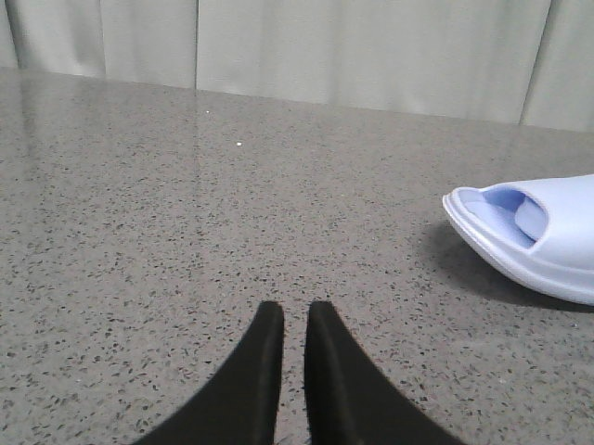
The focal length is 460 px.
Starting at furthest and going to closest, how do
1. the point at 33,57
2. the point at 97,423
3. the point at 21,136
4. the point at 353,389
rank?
the point at 33,57, the point at 21,136, the point at 97,423, the point at 353,389

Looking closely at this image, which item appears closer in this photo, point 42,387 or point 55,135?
point 42,387

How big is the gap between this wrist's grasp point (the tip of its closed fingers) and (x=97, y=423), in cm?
10.3

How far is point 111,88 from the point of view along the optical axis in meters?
0.573

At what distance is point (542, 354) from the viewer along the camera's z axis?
0.745ft

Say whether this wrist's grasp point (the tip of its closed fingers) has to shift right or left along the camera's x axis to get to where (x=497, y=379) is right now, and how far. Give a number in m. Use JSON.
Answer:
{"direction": "right", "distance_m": 0.091}

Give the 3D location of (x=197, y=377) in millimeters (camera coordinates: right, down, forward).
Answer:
(-42, 73, 193)

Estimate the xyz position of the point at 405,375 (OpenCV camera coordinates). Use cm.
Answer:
(4.8, 7.6, 20.6)

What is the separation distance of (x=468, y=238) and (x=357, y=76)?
1.266ft

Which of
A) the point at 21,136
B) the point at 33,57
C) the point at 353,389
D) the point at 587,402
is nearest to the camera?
the point at 353,389

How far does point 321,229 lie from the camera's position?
314 mm

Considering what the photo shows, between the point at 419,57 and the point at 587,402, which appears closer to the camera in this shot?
the point at 587,402

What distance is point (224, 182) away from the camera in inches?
14.46

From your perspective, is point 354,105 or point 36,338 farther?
point 354,105

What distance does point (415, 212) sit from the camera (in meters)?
0.351

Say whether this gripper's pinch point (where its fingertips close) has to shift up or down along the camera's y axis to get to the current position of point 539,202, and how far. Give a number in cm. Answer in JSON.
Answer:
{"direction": "up", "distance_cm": 3.4}

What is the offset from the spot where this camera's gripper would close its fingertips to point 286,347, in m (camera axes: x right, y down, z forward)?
(-0.005, 0.034, 0.097)

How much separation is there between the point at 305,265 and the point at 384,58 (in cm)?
40.4

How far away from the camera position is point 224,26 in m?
0.567

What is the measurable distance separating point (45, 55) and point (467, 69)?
20.75 inches

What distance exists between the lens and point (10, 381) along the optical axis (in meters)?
0.182

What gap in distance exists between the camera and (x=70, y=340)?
0.669 ft

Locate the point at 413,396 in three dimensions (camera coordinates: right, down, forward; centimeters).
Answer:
(4.9, 8.2, 19.6)

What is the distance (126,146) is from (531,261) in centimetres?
33.3

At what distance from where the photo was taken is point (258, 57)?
58.8cm

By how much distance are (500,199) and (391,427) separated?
26.7cm

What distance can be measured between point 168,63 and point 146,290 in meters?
0.411
